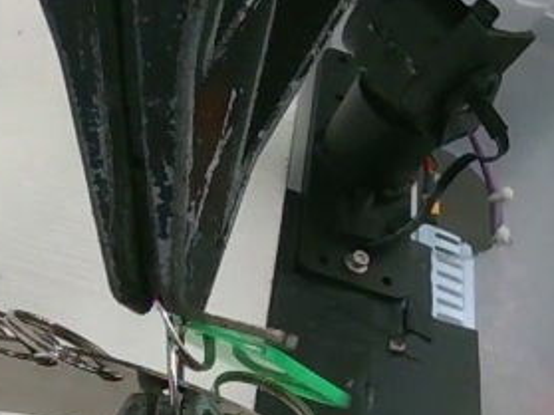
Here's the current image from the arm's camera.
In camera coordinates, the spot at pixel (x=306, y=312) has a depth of 47.9 centimetres.
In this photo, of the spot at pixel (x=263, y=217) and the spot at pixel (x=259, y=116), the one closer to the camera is the spot at pixel (x=259, y=116).
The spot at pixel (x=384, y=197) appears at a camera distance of 53.6 centimetres.
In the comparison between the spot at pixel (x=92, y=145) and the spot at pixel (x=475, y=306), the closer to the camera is the spot at pixel (x=92, y=145).
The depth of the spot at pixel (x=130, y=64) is 11.4 centimetres.
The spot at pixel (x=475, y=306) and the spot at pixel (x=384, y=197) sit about 8.7 centimetres from each other.
